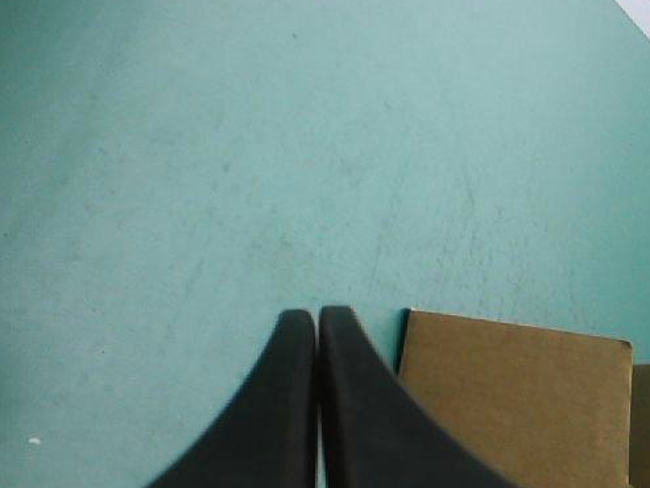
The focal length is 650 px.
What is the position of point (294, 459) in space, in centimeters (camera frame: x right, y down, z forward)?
(-0.3, 2.3, 7.4)

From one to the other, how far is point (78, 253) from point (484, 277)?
239 mm

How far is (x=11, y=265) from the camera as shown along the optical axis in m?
0.232

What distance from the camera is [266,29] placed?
1.051ft

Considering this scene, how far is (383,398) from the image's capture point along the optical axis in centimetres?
8.7

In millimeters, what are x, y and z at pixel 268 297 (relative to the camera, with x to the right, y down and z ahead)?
(-26, 24, 297)

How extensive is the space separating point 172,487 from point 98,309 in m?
0.193

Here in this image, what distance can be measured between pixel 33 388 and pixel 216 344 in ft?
0.238

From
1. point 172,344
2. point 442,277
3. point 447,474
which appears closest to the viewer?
point 447,474

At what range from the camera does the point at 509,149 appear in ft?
1.420

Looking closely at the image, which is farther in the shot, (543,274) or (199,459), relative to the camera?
(543,274)

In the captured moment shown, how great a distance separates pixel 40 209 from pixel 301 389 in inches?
7.27

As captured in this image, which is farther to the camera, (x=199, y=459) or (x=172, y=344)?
(x=172, y=344)

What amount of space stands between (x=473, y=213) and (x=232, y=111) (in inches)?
6.73

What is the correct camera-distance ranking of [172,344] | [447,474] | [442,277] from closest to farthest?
1. [447,474]
2. [172,344]
3. [442,277]

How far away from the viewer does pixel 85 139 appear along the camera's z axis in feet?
0.835

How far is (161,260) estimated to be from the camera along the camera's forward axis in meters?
0.267

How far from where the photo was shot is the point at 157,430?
25.6 cm

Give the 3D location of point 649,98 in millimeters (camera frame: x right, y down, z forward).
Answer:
(285, -129, 576)

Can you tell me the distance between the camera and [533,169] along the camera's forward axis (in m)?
0.445

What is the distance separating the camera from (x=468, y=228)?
39.3cm

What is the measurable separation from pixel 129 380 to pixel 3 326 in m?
0.050

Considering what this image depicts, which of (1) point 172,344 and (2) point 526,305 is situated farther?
(2) point 526,305
